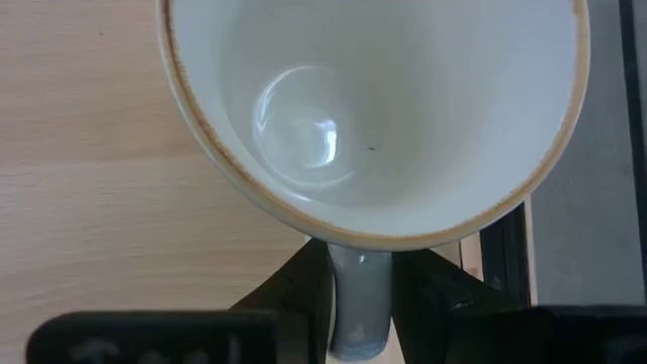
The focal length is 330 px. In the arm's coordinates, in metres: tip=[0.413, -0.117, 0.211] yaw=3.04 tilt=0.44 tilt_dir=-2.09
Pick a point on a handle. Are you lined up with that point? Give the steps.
Handle: at (360, 266)
Spot straight below the gripper: (356, 239)
Offset right in the image ≈ -0.006 m
Offset up in the image ≈ -0.005 m
Image right, in the arm's axes = (cos(yaw), sin(yaw)) = (cos(3.04), sin(3.04)) = (-0.995, 0.101)
Image up, in the arm's axes = (-sin(yaw), cos(yaw)) = (-0.101, -0.995)
Move = offset right × image right + offset up × image up = -0.006 × (-0.995, 0.101) + (-0.005) × (-0.101, -0.995) = (0.006, 0.004) m
Goal = tip + move = (0.413, -0.117) + (0.006, 0.004) = (0.419, -0.113) m
Distance to move = √(0.006² + 0.004²) = 0.007 m
Lined up (within 0.02 m)? 0.007 < 0.02, so yes
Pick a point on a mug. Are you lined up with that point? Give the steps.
Mug: at (380, 111)
Spot straight below the gripper: (356, 239)
Offset right in the image ≈ 0.013 m
Offset up in the image ≈ 0.047 m
Image right, in the arm's axes = (cos(yaw), sin(yaw)) = (cos(3.04), sin(3.04)) = (-0.995, 0.101)
Image up, in the arm's axes = (-sin(yaw), cos(yaw)) = (-0.101, -0.995)
Move = offset right × image right + offset up × image up = 0.013 × (-0.995, 0.101) + 0.047 × (-0.101, -0.995) = (-0.018, -0.045) m
Goal = tip + move = (0.413, -0.117) + (-0.018, -0.045) = (0.395, -0.162) m
Distance to move = √((-0.018)² + (-0.045)²) = 0.048 m
Lined up (within 0.02 m)? 0.048 ≥ 0.02, so no
